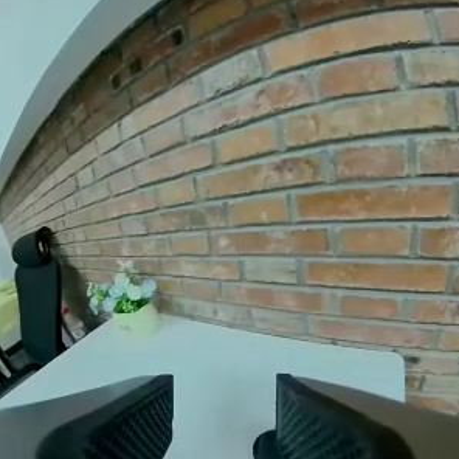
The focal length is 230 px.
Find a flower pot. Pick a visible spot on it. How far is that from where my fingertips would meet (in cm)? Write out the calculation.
Where the fingertips would meet: at (206, 372), depth: about 10.7 cm
Flower pot: at (140, 323), depth: about 59.6 cm
Ahead = object depth - fingertip depth = 59.6 - 10.7 = 48.9 cm
Right of the fingertips: about -20.9 cm
Down from the fingertips: about 10.9 cm
Distance = sqrt(ahead^2 + right^2 + down^2) = sqrt(48.9^2 + (-20.9)^2 + 10.9^2) = 54.3 cm
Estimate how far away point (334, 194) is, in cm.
32.9
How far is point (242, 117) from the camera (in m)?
0.350
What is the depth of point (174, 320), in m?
0.656
